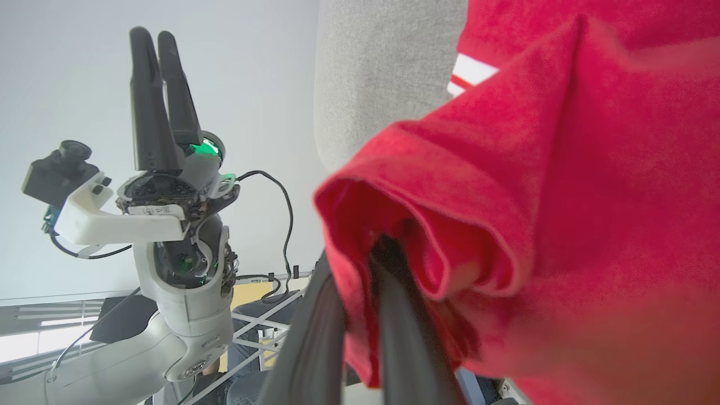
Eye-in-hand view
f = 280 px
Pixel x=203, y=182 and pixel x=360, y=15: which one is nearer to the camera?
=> Pixel x=203, y=182, it seems.
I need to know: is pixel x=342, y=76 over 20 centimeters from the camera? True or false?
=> True.
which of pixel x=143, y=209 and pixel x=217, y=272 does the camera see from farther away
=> Pixel x=217, y=272 is farther.
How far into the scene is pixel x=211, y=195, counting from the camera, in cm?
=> I'd estimate 19.3 centimeters.
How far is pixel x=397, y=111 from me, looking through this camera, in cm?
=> Looks like 22.3 centimeters.
